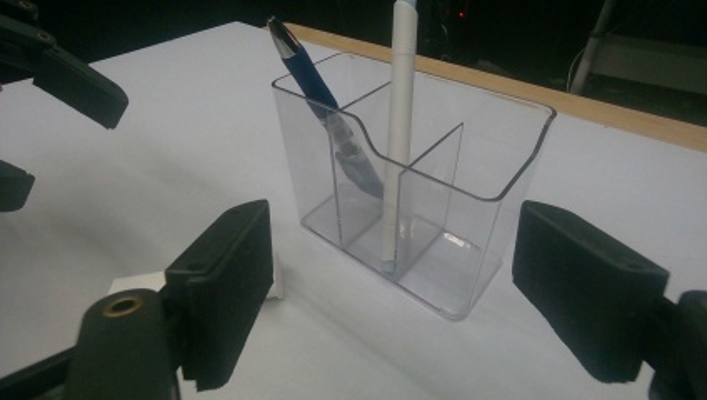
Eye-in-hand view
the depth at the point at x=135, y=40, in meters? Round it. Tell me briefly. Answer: The point at x=135, y=40 sits about 0.89 m away.
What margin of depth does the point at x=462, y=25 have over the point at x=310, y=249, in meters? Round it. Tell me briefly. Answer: Close to 1.71 m.
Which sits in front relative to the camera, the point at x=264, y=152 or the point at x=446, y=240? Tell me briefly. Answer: Pretty sure it's the point at x=446, y=240.
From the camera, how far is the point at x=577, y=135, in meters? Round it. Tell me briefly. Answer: It's about 0.33 m away.
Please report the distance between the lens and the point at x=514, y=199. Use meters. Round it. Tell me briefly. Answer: Depth: 0.15 m.
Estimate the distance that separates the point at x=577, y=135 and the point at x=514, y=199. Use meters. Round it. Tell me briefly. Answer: About 0.23 m.
